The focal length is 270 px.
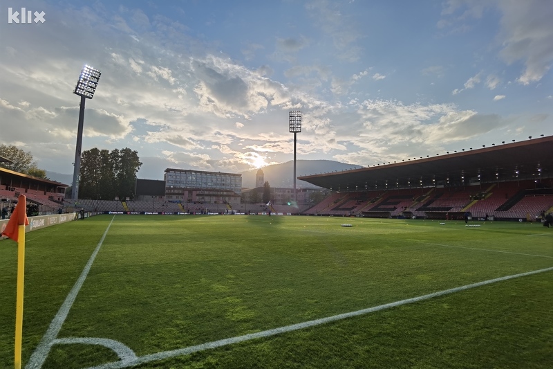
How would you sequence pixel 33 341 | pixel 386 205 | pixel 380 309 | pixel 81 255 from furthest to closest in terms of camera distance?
pixel 386 205 → pixel 81 255 → pixel 380 309 → pixel 33 341

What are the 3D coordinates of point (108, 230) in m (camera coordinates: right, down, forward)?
(-12.09, 3.29, 19.27)

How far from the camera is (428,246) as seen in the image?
12297 mm

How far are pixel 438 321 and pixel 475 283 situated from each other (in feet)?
9.62

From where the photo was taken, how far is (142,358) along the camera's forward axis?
9.37 feet

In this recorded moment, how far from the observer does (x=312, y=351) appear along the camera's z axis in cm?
304

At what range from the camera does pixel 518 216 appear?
38.6 m

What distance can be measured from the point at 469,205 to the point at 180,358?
5671cm

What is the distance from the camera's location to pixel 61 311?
4137 mm

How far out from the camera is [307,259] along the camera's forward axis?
8.66 metres

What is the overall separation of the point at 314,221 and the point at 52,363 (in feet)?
113

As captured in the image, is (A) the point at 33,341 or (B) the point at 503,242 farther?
(B) the point at 503,242

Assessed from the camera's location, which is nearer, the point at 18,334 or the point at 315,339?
the point at 18,334

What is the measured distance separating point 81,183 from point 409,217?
83718mm

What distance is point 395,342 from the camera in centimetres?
325

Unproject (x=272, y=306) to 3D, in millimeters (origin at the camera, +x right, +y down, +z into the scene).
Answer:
(-74, 2006, 4406)

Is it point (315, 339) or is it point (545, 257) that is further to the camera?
point (545, 257)

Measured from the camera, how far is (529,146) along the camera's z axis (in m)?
31.9

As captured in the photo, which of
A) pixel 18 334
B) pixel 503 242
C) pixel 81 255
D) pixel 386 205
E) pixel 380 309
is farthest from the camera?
pixel 386 205

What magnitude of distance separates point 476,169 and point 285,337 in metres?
52.5

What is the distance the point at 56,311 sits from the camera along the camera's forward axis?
4.13 metres

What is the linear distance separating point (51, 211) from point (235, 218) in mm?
25553

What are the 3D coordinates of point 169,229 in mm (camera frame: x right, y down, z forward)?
(-8343, 3510, 20875)
